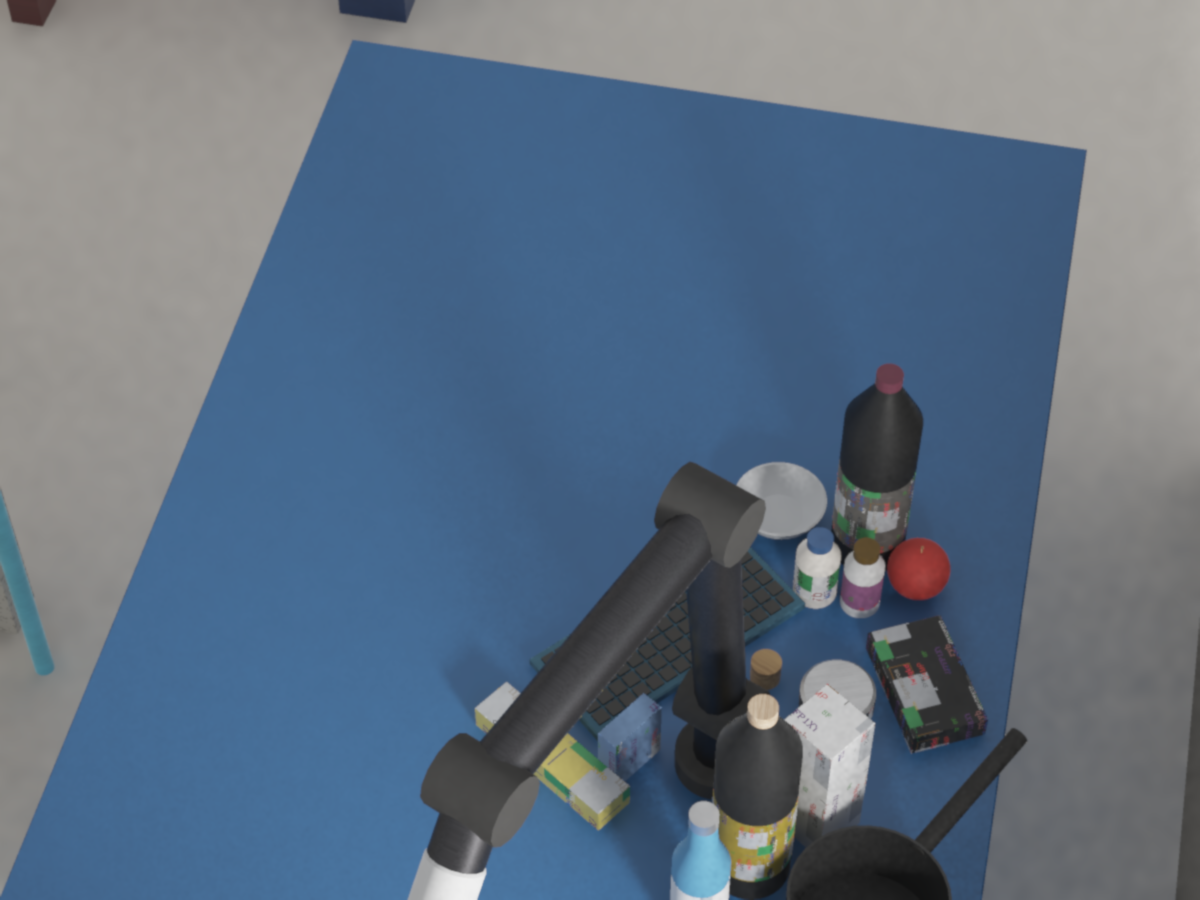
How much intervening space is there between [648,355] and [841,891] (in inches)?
30.84

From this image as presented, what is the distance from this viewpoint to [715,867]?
2.540 m

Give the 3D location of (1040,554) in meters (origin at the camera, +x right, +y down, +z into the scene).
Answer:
(0.653, 0.155, 3.737)

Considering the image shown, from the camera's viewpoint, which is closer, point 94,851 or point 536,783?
point 536,783

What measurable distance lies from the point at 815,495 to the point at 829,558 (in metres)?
0.154

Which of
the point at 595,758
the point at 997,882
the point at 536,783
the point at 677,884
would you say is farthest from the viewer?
the point at 997,882

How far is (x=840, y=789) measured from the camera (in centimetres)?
263.9

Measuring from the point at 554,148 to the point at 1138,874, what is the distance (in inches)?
49.50

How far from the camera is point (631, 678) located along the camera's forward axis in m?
2.850

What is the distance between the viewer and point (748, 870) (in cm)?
264.5

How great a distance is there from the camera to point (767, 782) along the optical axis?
2.511 metres

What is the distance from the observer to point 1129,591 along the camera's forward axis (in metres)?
3.695

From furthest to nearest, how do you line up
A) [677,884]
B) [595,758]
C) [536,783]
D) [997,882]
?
[997,882], [595,758], [677,884], [536,783]

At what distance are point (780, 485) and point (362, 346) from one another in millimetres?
566

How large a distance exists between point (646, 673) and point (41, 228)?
173.8 centimetres

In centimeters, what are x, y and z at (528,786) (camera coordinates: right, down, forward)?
(-6.3, 29.7, 222.7)

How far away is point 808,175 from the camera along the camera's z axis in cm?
336.7

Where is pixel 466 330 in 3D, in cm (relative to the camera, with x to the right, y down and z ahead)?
(-16.9, -15.2, 319.8)

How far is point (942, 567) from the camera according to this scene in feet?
9.504

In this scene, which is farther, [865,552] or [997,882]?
[997,882]

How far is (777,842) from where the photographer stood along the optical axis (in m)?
2.611

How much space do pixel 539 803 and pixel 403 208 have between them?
3.031 ft

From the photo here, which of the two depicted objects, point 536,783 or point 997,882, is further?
point 997,882
